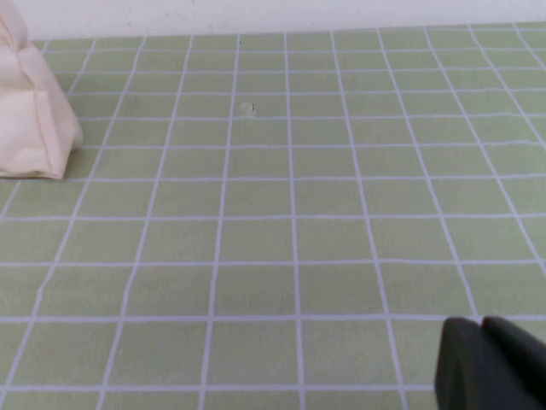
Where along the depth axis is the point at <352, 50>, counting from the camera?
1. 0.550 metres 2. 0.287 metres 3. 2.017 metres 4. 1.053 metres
1.
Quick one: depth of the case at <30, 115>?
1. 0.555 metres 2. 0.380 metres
2.
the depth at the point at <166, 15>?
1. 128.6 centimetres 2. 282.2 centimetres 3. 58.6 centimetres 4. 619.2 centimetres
3.
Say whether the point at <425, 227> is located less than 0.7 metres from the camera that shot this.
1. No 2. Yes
2.
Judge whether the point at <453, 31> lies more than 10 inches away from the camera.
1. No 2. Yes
2.
